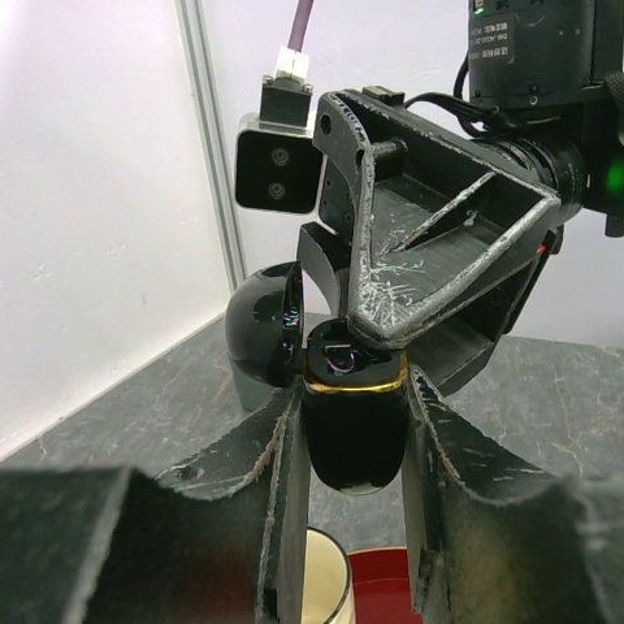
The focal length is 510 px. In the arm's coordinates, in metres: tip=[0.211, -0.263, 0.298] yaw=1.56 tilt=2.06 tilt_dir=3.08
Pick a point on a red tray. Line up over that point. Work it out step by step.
Red tray: at (380, 571)
Going straight down, the gripper lands at: (360, 377)
Gap right in the picture ~ -0.017 m, after correcting for the viewing angle (in raw pixels, the point is right of the landing spot)
Gap up in the picture ~ 0.165 m, after correcting for the viewing angle (in raw pixels, the point is below the landing spot)
Picture right, in the arm's axes = (cos(yaw), sin(yaw)) = (cos(1.56), sin(1.56)) = (0.011, 1.000)
Picture up, in the arm's axes = (-sin(yaw), cos(yaw)) = (-1.000, 0.011)
Move = gap right * picture right + gap up * picture up = -0.017 * (0.011, 1.000) + 0.165 * (-1.000, 0.011) = (-0.165, -0.015) m
Goal = tip + move = (0.211, -0.263) + (-0.165, -0.015) = (0.046, -0.278) m
Length of the move = sqrt((-0.165)**2 + (-0.015)**2) = 0.166 m
Lined up to begin with (within 0.02 m)? 0.166 >= 0.02, so no
